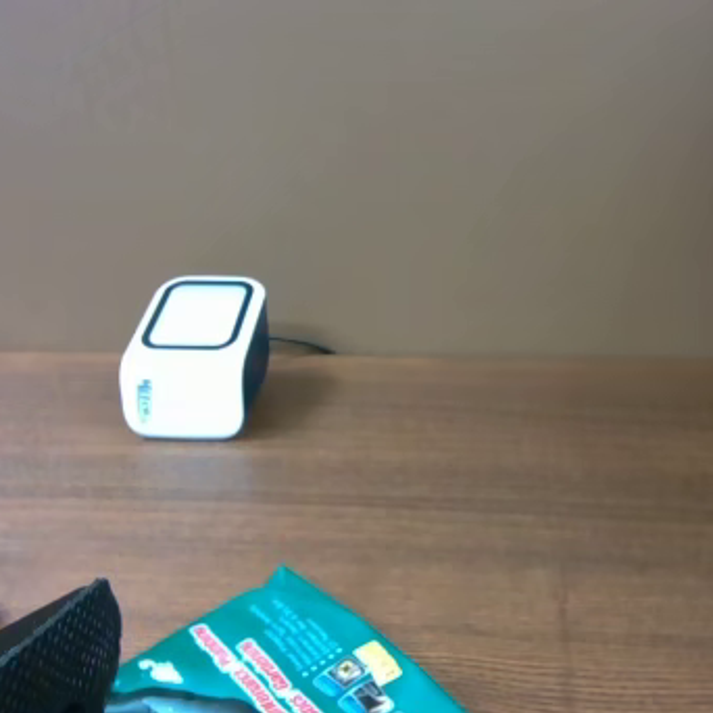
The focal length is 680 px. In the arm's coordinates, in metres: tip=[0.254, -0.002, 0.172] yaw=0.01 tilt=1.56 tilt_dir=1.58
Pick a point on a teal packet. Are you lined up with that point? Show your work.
Teal packet: at (278, 676)
Where the gripper would land if lowered straight down: below the picture
Gap right in the picture ≈ -0.069 m
Gap up in the picture ≈ 0.130 m
Picture right, in the arm's axes = (cos(yaw), sin(yaw)) = (cos(0.01), sin(0.01)) = (1.000, 0.010)
Picture up, in the arm's axes = (-sin(yaw), cos(yaw)) = (-0.010, 1.000)
Move = gap right · picture right + gap up · picture up = -0.069 · (1.000, 0.010) + 0.130 · (-0.010, 1.000) = (-0.070, 0.129) m
New position = tip + move = (0.254, -0.002) + (-0.070, 0.129) = (0.184, 0.127) m
Distance to move = √((-0.070)² + 0.129²) = 0.147 m
Lined up (within 0.02 m)? 0.147 ≥ 0.02, so no
